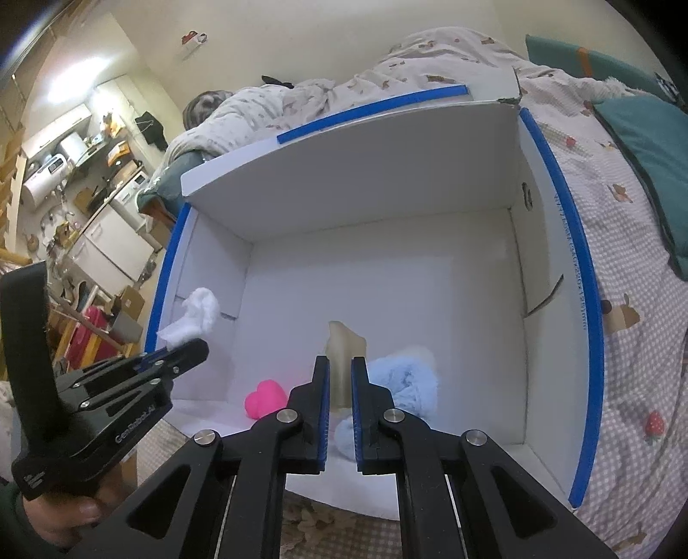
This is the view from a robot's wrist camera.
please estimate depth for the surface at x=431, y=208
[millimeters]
About 237 mm.
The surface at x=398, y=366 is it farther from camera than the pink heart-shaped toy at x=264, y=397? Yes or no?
No
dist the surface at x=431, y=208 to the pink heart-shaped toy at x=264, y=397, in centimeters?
Looks like 23.7 cm.
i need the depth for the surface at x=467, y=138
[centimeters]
Estimated at 15.2 cm.
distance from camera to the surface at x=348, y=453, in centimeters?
It's roughly 15.3 cm from the lens.
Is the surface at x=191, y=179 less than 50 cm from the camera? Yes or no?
Yes
